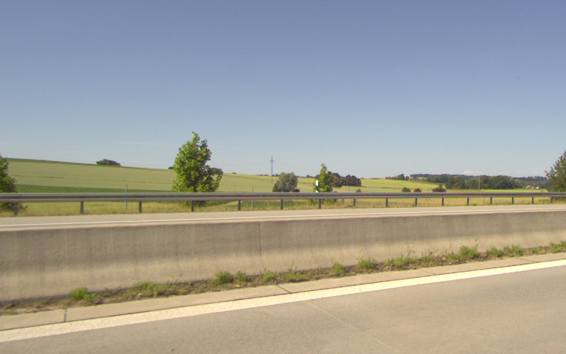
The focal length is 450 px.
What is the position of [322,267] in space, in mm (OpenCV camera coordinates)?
(605, 1298, 6779)

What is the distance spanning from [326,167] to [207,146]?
8.92m

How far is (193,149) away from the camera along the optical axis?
2404 cm

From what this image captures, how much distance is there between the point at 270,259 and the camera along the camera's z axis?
6.66 m

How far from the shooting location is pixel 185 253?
614 cm

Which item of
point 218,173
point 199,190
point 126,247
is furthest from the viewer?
point 218,173

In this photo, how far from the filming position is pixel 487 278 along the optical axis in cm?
624

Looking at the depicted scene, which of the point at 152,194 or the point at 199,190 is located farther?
the point at 199,190

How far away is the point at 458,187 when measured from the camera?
25.5 metres

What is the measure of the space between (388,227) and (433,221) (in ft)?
3.41

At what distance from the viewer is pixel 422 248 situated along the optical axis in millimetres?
7796

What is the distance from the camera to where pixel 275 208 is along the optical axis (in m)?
19.0

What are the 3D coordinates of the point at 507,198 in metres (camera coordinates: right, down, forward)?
(14.20, 1.31, 27.64)

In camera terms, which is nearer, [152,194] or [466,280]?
[466,280]

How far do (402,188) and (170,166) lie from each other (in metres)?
12.2

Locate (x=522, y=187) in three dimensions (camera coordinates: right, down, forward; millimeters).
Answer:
(15328, 677, 27911)

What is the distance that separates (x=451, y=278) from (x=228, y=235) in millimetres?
3227

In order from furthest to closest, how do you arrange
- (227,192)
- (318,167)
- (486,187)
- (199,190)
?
(318,167), (486,187), (199,190), (227,192)

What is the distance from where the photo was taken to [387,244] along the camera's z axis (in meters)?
7.59

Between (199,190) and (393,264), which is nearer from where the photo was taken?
(393,264)

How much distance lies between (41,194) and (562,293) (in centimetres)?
1639

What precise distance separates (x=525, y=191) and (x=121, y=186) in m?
23.7

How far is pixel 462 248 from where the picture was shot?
8020 mm
